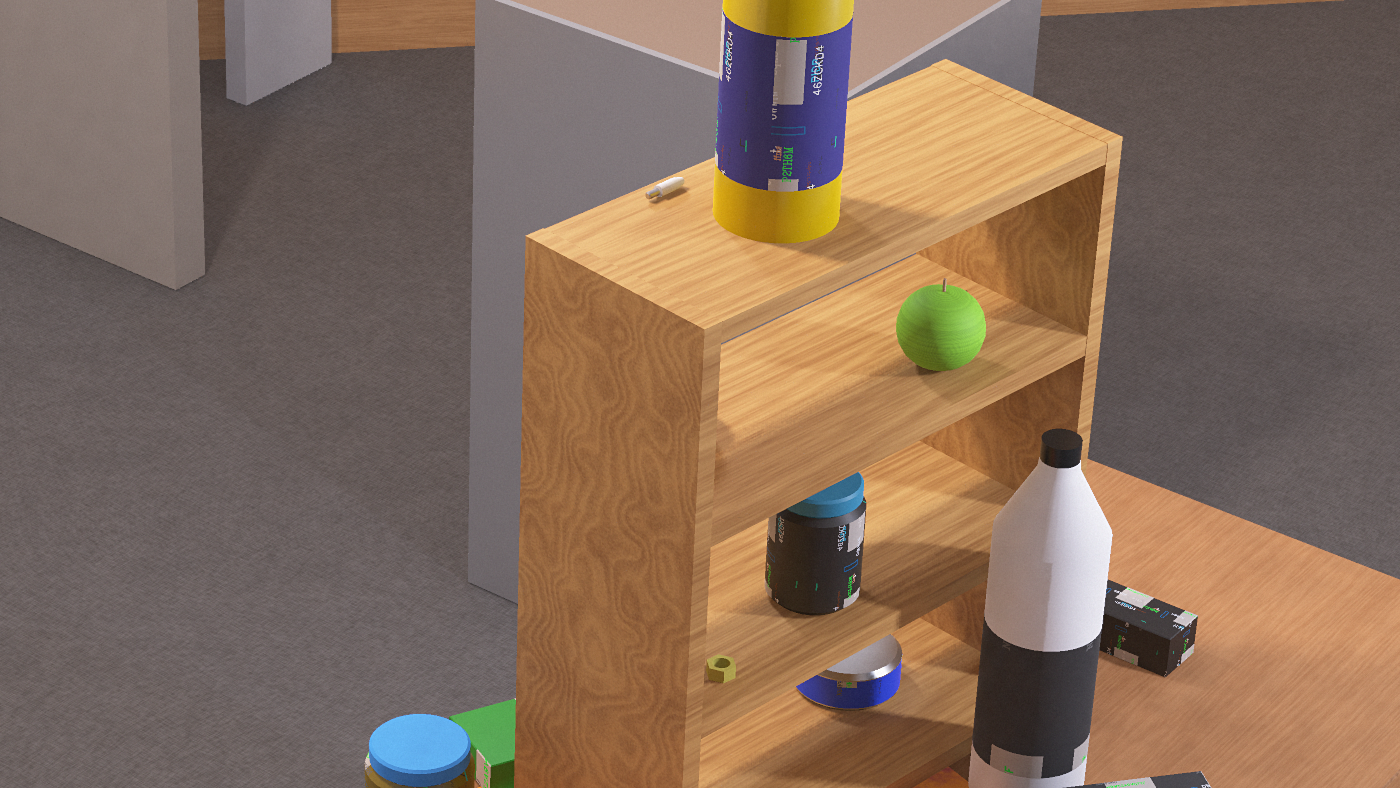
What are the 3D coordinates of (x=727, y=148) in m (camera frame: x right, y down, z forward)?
(0.019, -0.167, 2.581)

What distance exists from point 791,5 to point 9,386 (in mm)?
2637

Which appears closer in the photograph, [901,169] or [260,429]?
[901,169]

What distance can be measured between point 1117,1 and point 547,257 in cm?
364.5

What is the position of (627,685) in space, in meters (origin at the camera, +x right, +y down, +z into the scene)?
(-0.051, 0.206, 2.680)

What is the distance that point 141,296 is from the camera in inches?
203.57

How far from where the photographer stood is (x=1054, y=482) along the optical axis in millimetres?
2750

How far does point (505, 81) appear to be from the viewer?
13.852 feet

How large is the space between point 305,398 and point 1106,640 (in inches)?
81.76

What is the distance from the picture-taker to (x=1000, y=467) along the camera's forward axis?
9.663ft

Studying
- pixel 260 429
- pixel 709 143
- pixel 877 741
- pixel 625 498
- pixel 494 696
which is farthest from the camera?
pixel 260 429

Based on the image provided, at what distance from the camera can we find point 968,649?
3036 millimetres

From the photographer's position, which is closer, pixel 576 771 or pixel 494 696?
pixel 576 771

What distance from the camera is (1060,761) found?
2847 mm

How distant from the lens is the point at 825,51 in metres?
2.53

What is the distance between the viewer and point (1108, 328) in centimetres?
520.6

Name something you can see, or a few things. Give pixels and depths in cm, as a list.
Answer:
- jar (419, 754): 271.6 cm
- bottle (1041, 627): 278.1 cm

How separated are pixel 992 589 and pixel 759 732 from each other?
9.52 inches
